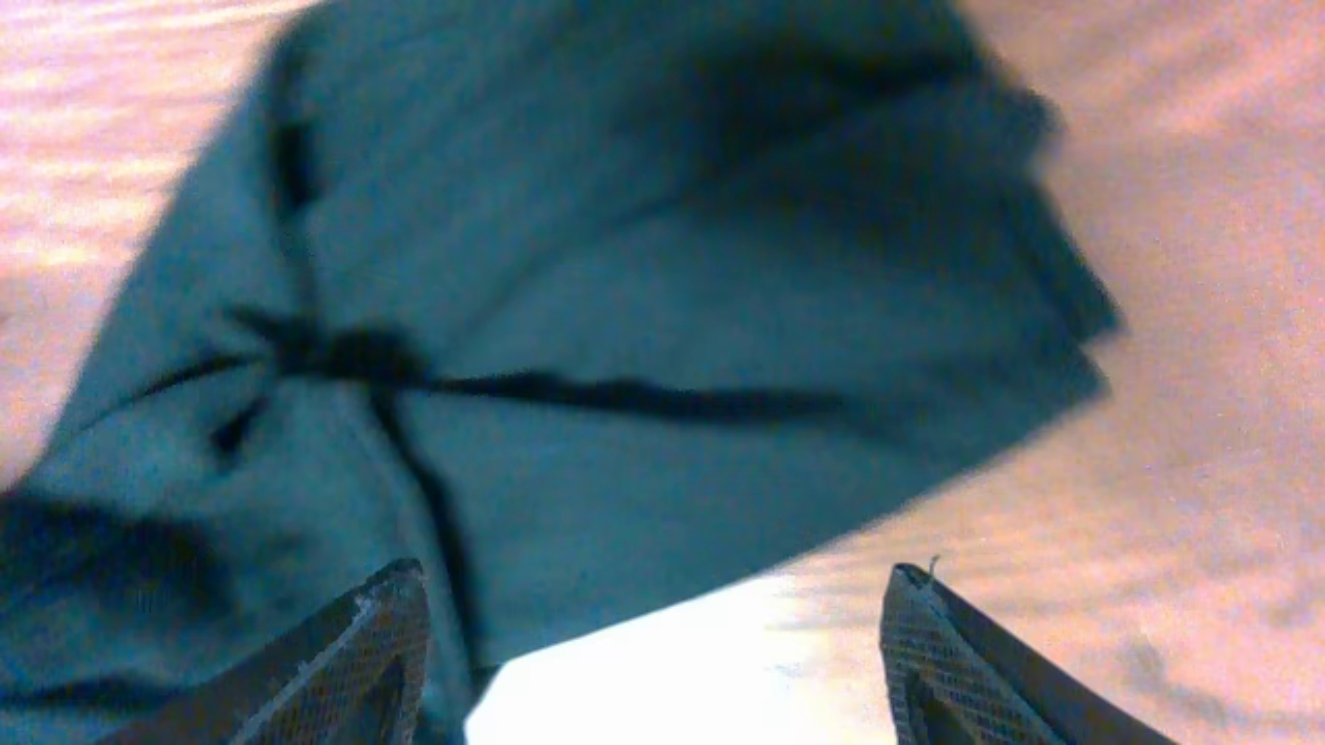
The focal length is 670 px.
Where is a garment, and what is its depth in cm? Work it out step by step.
Pixel: (609, 286)
Edge pixels: (83, 371), (1096, 371)
Size in pixels = 1096 − 83 = 1013 px
Physical size ≈ 36.4 cm
Depth = focal length × physical size ÷ size in pixels = 670 × 36.4 ÷ 1013 = 24.1 cm
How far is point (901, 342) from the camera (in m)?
0.237
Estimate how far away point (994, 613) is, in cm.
24.4
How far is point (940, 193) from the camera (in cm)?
23.4
